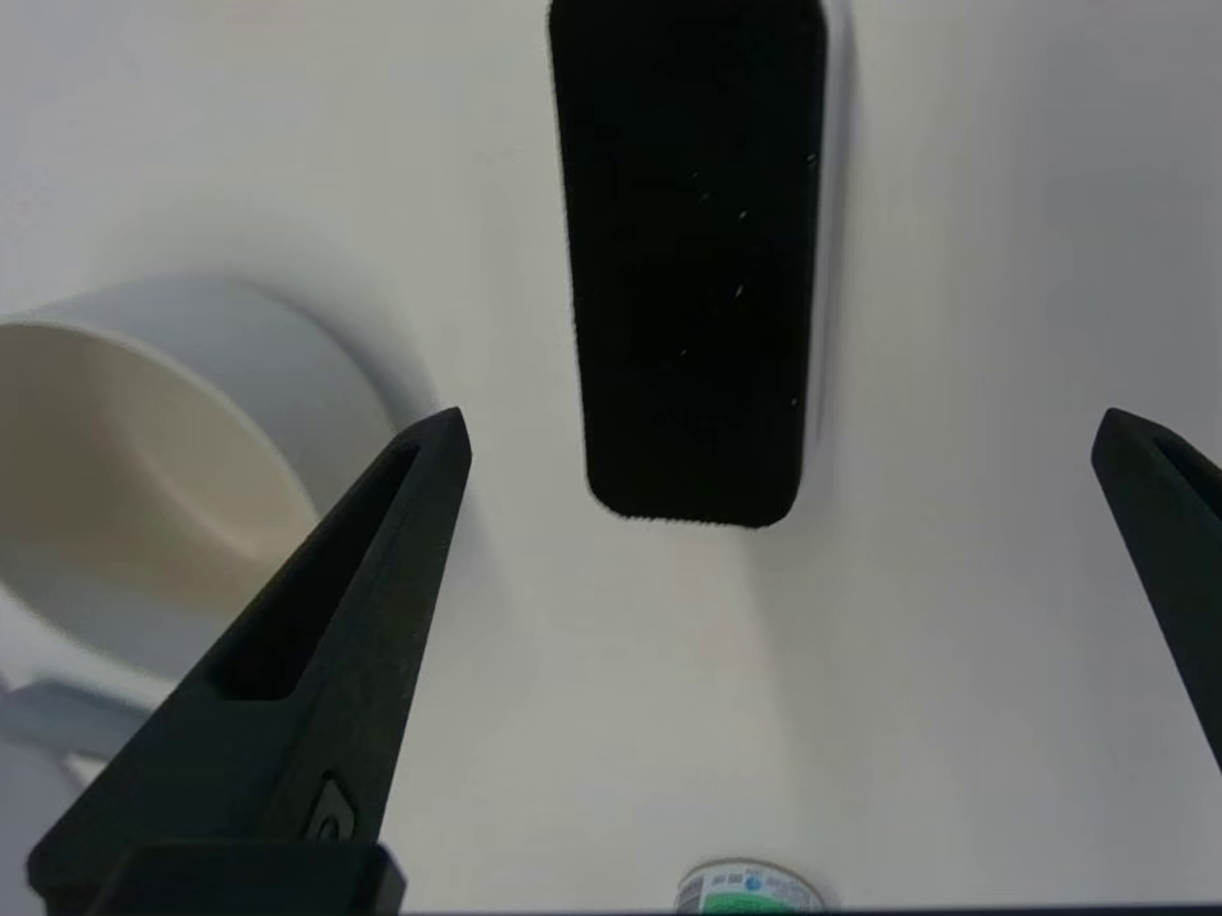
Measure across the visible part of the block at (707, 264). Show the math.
Actual size ≈ 6.4 cm
Edge pixels: (570, 264), (816, 264)
Size in the image = 816 − 570 = 246 px
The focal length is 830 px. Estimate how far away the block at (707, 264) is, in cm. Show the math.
Distance = focal length × actual size ÷ size in the image = 830 × 6.4 ÷ 246 = 21.6 cm
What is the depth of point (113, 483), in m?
0.261
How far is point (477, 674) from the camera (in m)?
0.329
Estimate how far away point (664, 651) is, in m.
0.307
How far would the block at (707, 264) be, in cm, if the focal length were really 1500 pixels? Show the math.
Distance = focal length × actual size ÷ size in the image = 1500 × 6.4 ÷ 246 = 39.0 cm
